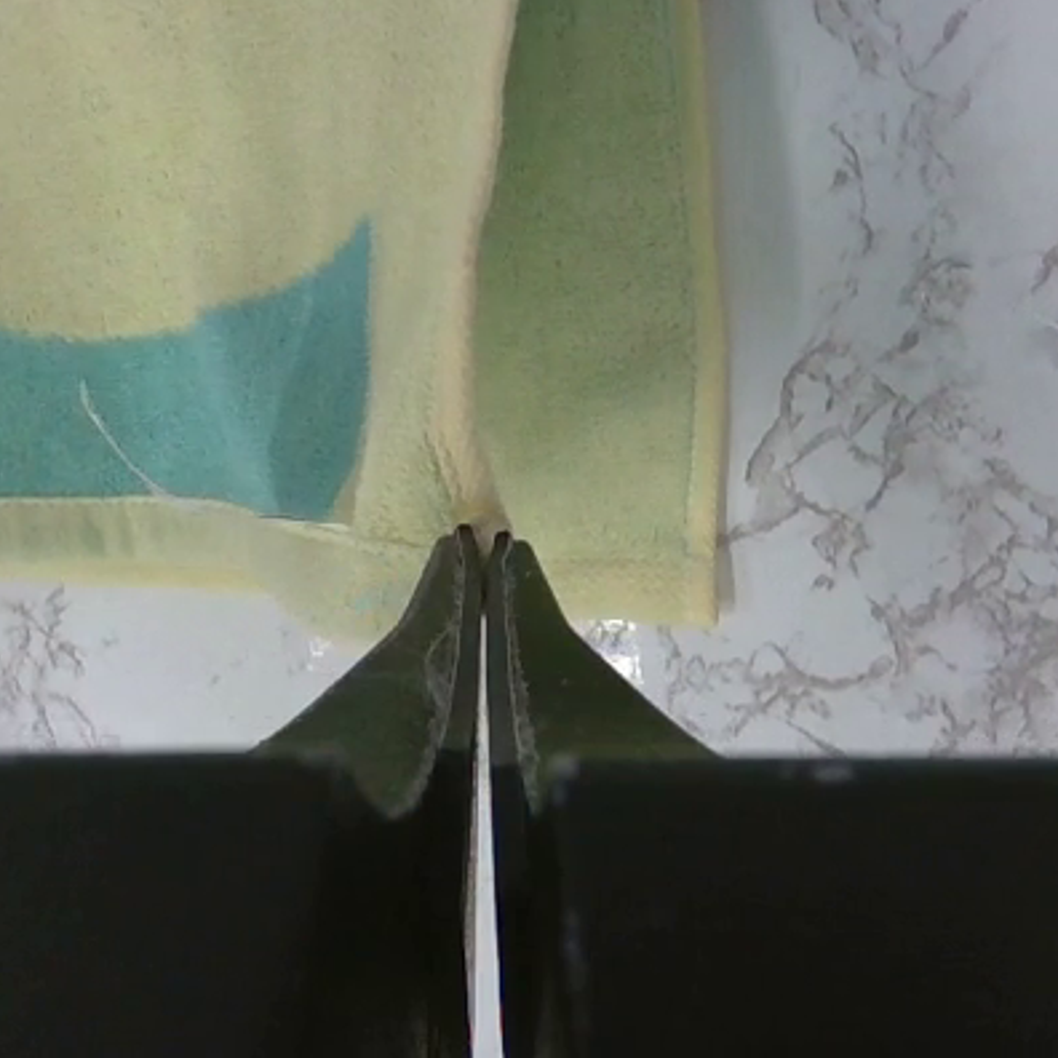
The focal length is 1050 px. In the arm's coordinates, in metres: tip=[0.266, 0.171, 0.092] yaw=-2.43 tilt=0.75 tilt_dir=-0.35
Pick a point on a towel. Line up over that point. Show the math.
Towel: pixel (223, 196)
Spot straight below the gripper: (643, 441)
Error right in the picture ≈ -0.095 m
Error up in the picture ≈ 0.050 m
Picture right, in the arm's axes = (cos(yaw), sin(yaw)) = (cos(-2.43), sin(-2.43)) = (-0.757, -0.653)
Picture up, in the arm's axes = (-sin(yaw), cos(yaw)) = (0.653, -0.757)
Move = error right × picture right + error up × picture up = -0.095 × (-0.757, -0.653) + 0.050 × (0.653, -0.757) = (0.105, 0.024) m
New position = tip + move = (0.266, 0.171) + (0.105, 0.024) = (0.371, 0.195) m
Length of the move = √(0.105² + 0.024²) = 0.108 m
Lined up before the move (within 0.02 m)? 0.108 ≥ 0.02, so no
